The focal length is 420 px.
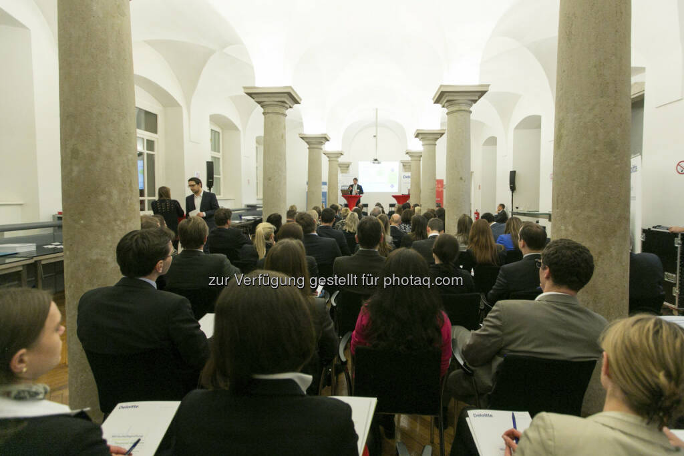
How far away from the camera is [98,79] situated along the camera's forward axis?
96.4 inches

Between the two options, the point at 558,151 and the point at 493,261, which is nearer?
the point at 558,151

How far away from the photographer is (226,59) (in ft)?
32.9

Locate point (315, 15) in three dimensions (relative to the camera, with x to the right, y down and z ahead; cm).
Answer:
(-53, -426, 838)

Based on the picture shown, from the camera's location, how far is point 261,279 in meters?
1.17

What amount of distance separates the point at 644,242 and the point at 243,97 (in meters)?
10.9

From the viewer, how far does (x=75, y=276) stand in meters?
2.46

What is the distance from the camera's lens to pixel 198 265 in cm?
311

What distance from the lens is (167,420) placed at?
1.38 metres

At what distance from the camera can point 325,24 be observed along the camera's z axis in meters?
8.88

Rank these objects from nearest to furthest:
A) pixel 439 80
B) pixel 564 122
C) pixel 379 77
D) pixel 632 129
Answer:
pixel 564 122 < pixel 632 129 < pixel 439 80 < pixel 379 77

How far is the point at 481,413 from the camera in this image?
1.46 meters

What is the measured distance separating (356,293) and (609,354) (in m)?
2.09

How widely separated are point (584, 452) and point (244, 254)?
12.3 feet

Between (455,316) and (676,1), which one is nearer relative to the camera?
(455,316)

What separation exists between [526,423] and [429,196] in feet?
34.6

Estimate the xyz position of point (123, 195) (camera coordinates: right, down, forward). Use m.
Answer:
(-1.32, -0.19, 2.53)

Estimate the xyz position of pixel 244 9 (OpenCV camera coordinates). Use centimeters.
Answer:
(-180, -402, 766)

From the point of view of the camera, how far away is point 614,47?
2.44m

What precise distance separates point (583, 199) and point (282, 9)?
6.93 metres

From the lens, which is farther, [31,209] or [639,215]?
[31,209]

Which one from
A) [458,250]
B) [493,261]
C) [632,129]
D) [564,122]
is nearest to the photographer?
[564,122]

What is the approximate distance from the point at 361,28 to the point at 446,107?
3.31 m
